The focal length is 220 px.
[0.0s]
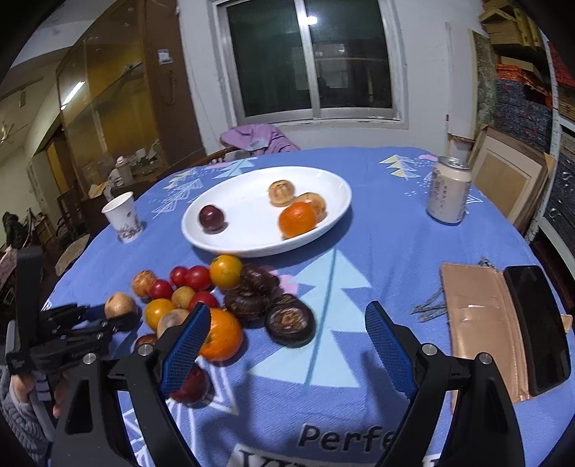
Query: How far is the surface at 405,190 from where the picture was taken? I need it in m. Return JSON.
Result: {"estimate_m": 0.36}
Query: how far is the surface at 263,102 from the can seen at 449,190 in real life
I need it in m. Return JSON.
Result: {"estimate_m": 1.45}
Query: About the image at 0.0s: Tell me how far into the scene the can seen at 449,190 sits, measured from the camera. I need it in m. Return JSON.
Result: {"estimate_m": 0.24}
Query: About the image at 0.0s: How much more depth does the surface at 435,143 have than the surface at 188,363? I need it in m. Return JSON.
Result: {"estimate_m": 1.01}
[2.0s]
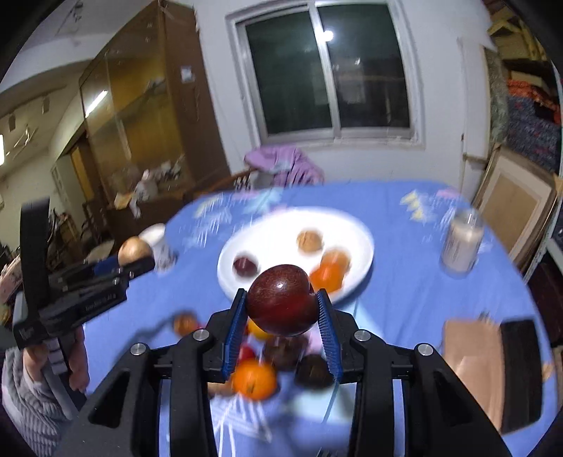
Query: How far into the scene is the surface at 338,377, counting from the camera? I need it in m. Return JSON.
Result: {"estimate_m": 0.06}
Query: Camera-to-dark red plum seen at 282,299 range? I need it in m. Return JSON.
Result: {"estimate_m": 0.10}
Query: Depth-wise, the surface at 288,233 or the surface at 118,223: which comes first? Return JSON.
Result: {"estimate": "surface at 288,233"}
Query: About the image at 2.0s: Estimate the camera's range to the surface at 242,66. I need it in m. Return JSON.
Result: {"estimate_m": 1.13}
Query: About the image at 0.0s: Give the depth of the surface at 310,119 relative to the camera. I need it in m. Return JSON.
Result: {"estimate_m": 1.30}
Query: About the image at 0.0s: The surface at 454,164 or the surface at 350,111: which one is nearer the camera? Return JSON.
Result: {"estimate": "surface at 454,164"}
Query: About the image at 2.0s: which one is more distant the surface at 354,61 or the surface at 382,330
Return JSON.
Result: {"estimate": "surface at 354,61"}
